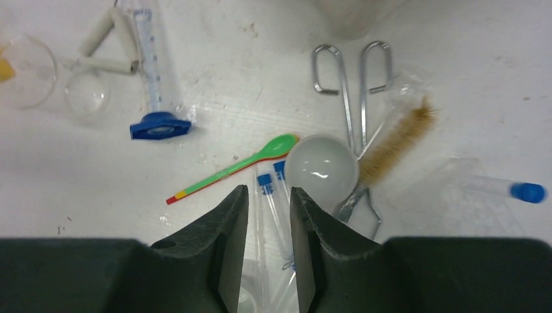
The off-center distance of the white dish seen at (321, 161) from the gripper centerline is 4.6 centimeters to the right.
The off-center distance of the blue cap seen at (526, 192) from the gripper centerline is 16.8 centimeters to the right.
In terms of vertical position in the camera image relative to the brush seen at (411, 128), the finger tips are further down.
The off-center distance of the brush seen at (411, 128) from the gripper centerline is 13.2 centimeters to the right.
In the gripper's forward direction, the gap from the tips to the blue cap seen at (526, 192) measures 1.7 centimeters.
